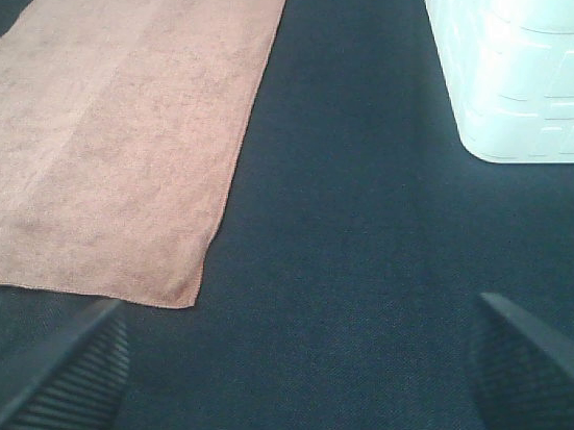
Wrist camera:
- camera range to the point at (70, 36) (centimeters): 57.1
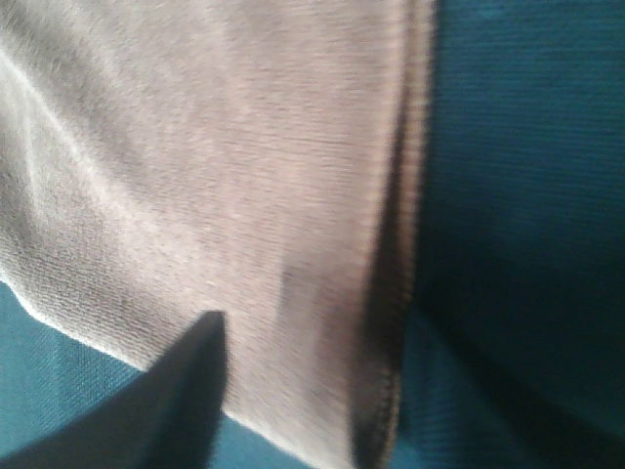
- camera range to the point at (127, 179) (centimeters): 15.4
